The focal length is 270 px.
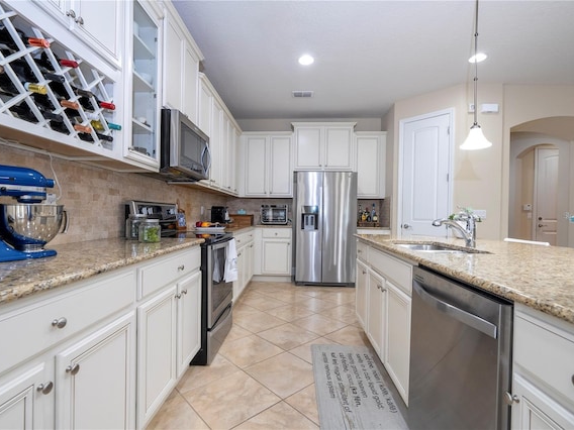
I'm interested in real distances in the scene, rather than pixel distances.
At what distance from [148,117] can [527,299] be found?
2010 mm

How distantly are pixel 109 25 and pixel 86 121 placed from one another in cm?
53

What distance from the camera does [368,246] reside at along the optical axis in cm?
215

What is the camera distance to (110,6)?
50.1 inches

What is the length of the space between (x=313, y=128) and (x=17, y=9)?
3849 mm

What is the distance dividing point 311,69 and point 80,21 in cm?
245

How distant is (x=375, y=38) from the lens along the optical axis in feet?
8.35

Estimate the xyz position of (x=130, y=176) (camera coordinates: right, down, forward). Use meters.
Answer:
(-1.18, -0.29, 1.96)

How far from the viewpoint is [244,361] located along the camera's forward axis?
189 centimetres

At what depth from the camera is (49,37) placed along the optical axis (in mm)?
976

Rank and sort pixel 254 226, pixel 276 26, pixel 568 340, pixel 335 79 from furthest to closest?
pixel 254 226
pixel 335 79
pixel 276 26
pixel 568 340

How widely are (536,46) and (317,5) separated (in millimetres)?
2252

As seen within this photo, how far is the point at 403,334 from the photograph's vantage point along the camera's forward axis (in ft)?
4.66

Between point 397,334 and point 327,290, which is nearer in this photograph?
point 397,334

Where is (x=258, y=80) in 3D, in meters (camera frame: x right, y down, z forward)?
(-0.37, -1.69, 3.33)

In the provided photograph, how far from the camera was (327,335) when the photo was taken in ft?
7.77

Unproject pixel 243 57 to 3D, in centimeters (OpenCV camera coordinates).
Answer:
(-47, -168, 281)

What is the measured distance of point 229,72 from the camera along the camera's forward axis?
10.3ft

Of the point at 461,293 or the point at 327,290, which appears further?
the point at 327,290

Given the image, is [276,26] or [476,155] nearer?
[276,26]

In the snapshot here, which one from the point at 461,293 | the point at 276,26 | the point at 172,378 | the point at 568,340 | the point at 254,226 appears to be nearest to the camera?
the point at 568,340

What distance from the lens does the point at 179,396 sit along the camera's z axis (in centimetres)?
152

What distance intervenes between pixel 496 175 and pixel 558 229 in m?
2.02
